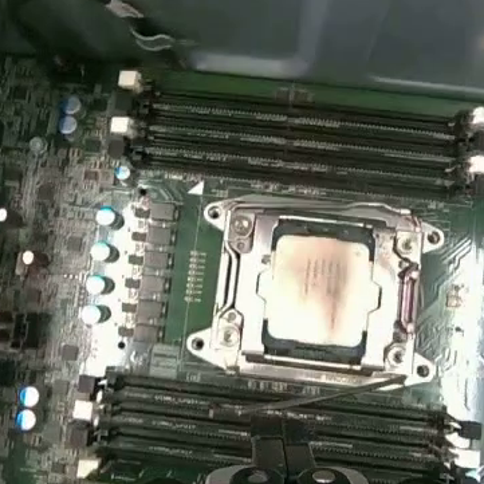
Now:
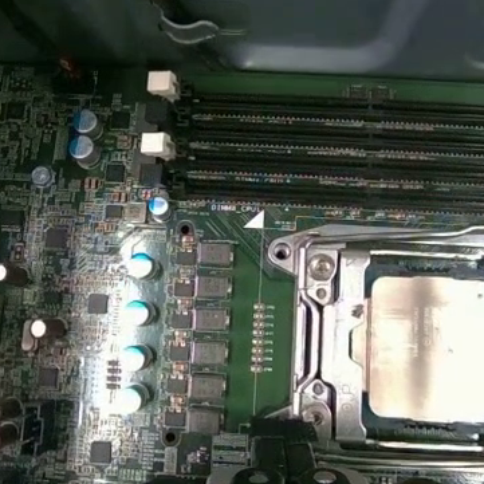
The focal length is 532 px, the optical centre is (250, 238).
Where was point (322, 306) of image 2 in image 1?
[240, 254]
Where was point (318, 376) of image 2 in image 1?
[233, 306]
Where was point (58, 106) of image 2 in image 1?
[52, 91]
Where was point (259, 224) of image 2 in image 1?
[199, 191]
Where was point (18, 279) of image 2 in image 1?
[15, 221]
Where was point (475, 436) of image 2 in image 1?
[345, 357]
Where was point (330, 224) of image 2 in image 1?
[252, 194]
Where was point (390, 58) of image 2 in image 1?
[307, 69]
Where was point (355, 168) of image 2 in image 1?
[276, 152]
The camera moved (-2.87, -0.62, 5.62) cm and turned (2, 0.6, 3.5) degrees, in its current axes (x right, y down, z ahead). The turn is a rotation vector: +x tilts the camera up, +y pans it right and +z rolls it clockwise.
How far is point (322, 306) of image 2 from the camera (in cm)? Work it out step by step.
Same point in image 1: (240, 254)
Lens distortion: small
With the camera's turn undone = (240, 254) rotated by (-2, -0.6, -3.5) degrees = (236, 273)
Shift in x = 236 - 322 = -86 px
Pixels from centre = 236 - 250 = -14 px
Depth = (focal length * move right - pixels from centre * move ahead) / shift = (532 * (-2.87) - (-14) * 5.62) / (-86) = (-1526.84 - (-78.68)) / (-86) = -1448.16 / (-86) = 16.8 cm
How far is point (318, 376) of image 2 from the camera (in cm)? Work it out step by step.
Same point in image 1: (233, 306)
Lens distortion: small
With the camera's turn undone = (233, 306) rotated by (-2, -0.6, -3.5) degrees = (232, 326)
Shift in x = 232 - 318 = -86 px
Pixels from centre = 232 - 250 = -18 px
Depth = (focal length * move right - pixels from centre * move ahead) / shift = (532 * (-2.87) - (-18) * 5.62) / (-86) = (-1526.84 - (-101.16)) / (-86) = -1425.68 / (-86) = 16.6 cm
